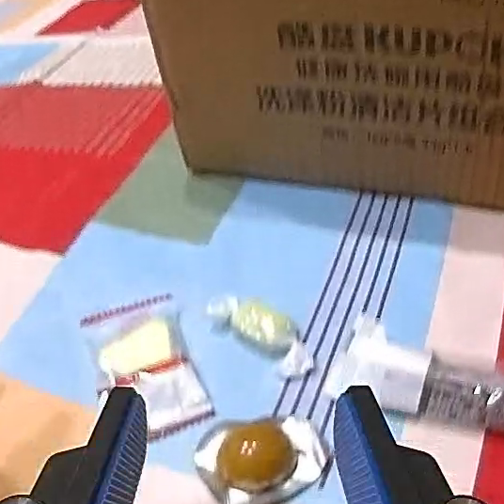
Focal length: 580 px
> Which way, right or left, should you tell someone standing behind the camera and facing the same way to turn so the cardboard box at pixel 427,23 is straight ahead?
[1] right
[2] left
[1]
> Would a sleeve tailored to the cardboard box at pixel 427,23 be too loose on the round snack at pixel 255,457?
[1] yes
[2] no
[1]
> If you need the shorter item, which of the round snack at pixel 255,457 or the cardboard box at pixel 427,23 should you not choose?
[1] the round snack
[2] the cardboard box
[2]
